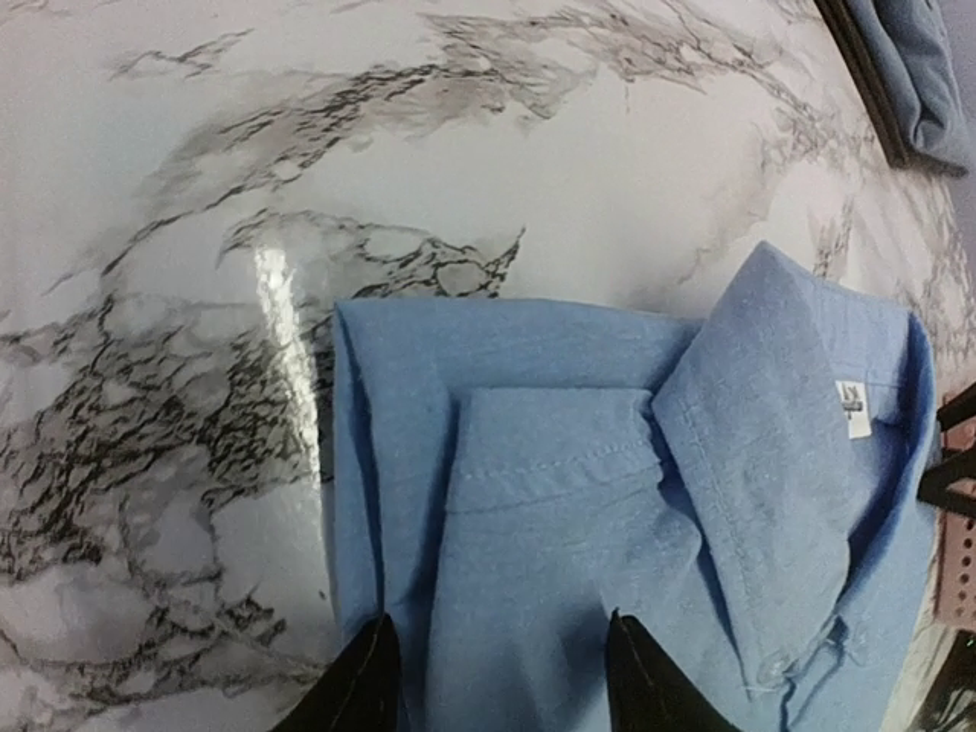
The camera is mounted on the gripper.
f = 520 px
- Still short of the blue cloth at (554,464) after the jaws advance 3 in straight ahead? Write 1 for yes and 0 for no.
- 0
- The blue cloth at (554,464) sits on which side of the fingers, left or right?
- Right
